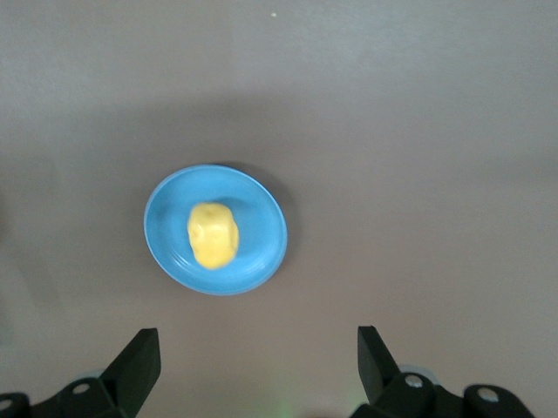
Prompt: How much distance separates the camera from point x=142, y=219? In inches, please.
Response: 19.2

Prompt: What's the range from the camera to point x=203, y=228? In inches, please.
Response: 16.9

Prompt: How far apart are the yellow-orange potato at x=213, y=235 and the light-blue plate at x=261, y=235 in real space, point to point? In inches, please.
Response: 3.0

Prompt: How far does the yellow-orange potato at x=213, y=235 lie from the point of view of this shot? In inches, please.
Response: 17.0

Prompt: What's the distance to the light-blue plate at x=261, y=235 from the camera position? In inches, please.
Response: 18.8

